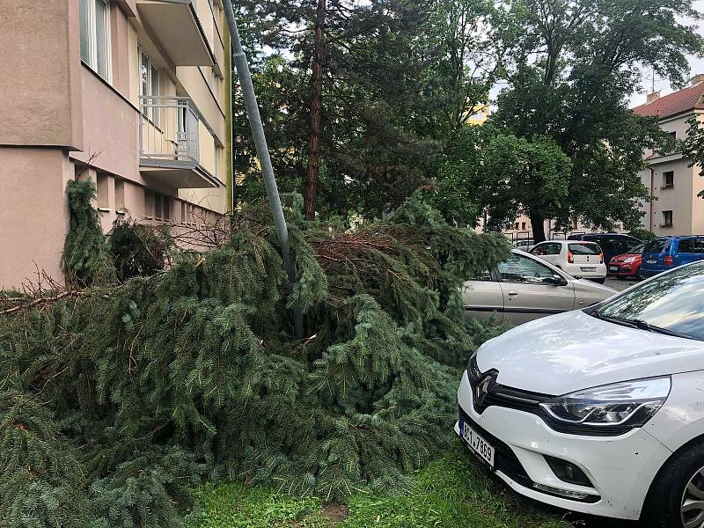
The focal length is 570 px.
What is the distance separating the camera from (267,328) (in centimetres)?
422

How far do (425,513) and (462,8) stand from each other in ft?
87.8

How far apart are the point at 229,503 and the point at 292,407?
678 millimetres

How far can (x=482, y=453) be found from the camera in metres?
3.37

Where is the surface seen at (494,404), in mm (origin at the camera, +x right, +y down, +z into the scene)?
(826, 816, 3314)

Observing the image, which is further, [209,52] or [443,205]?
[443,205]

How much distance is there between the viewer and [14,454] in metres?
2.87

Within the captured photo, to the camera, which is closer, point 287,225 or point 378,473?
point 378,473

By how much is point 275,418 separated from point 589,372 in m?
1.92

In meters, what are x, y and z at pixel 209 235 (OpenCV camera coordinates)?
(-1.23, -0.25, 4.95)

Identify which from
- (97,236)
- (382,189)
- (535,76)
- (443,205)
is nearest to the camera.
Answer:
(97,236)

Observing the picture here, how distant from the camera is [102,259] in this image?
220 inches

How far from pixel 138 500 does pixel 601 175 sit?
26561mm

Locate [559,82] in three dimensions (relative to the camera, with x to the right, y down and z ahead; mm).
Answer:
(9545, -8370, 26250)

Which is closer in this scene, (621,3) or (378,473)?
(378,473)

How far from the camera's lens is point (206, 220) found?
5.11 metres

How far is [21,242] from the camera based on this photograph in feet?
22.5

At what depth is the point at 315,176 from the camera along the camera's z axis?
1667 cm

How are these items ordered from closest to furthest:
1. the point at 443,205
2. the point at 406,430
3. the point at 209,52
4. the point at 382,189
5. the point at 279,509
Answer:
the point at 279,509 < the point at 406,430 < the point at 209,52 < the point at 382,189 < the point at 443,205

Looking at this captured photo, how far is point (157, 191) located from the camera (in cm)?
1261

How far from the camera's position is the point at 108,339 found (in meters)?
3.54

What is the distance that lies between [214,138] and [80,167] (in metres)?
12.5

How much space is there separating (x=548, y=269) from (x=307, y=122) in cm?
1087
